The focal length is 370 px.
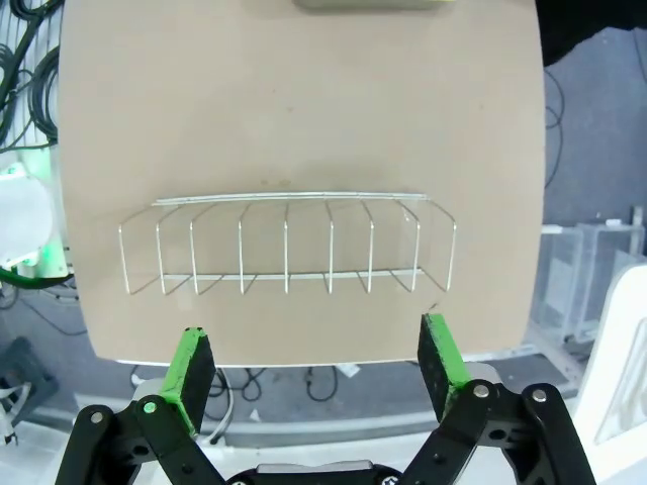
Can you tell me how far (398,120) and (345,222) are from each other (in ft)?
0.411

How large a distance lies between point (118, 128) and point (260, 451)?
4.882 feet

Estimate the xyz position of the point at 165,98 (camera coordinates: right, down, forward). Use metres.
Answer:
(-0.173, -0.164, 0.353)

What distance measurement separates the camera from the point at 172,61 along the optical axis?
0.342 meters

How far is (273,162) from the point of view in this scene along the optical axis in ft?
1.240

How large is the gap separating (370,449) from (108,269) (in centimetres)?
142.9

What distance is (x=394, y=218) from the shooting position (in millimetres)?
400

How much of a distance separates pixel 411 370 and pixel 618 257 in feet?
3.735

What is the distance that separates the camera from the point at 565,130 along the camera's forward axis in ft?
4.005

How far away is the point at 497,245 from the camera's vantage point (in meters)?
0.414

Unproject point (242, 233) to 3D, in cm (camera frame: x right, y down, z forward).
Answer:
(-8.9, -1.7, 39.5)

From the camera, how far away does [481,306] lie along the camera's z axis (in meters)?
0.434

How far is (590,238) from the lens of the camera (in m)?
1.229

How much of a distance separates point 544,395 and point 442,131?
344 mm

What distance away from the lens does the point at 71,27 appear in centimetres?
31.6

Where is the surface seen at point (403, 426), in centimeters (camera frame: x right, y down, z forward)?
(37.2, 82.5, 155.1)

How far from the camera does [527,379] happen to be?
156.4 cm

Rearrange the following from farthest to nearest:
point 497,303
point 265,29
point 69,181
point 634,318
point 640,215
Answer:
point 640,215 → point 634,318 → point 497,303 → point 69,181 → point 265,29

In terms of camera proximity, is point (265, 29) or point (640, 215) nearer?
point (265, 29)

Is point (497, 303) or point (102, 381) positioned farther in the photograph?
point (102, 381)

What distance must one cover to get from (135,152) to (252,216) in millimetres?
154

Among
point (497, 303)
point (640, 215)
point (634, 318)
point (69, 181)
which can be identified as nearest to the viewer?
point (69, 181)

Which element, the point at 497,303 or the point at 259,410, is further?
the point at 259,410
